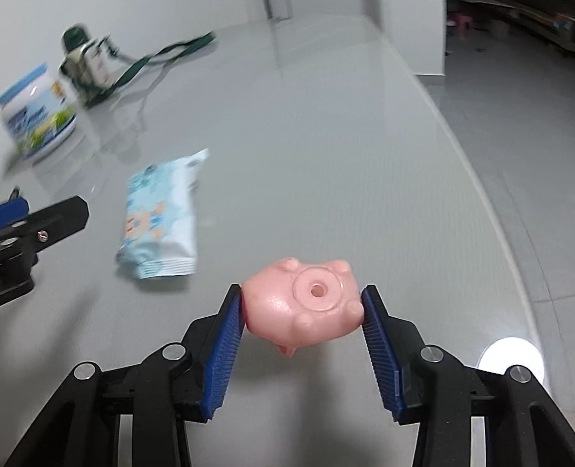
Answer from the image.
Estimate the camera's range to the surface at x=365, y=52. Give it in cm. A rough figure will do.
41 centimeters

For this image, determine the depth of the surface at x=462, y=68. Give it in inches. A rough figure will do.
78 inches

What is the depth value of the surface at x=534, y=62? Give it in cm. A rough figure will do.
201 centimeters

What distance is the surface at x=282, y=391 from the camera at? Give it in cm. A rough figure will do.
14 centimeters

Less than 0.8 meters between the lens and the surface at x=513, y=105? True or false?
false

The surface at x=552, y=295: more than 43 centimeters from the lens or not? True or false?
true

